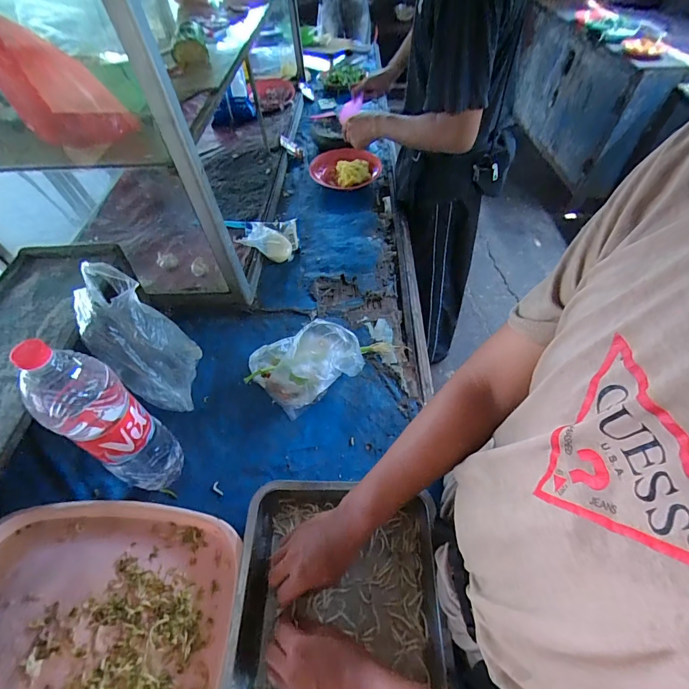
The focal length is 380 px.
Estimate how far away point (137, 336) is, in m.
0.58
